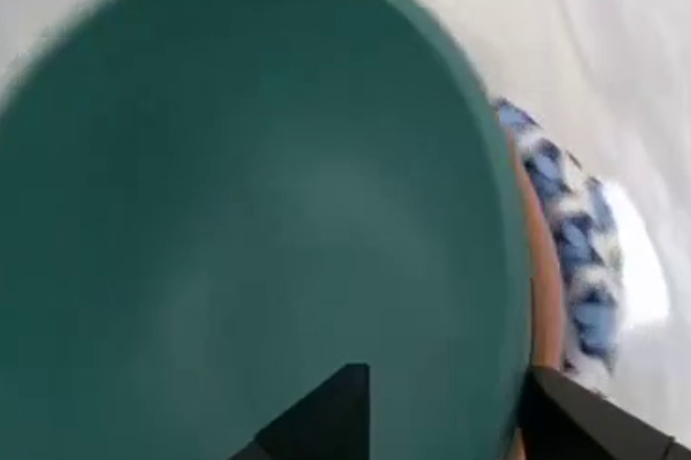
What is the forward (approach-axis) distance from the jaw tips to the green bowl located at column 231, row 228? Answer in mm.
The green bowl located at column 231, row 228 is 77 mm ahead.
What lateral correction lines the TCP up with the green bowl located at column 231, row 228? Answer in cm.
That's 5.5 cm to the left.
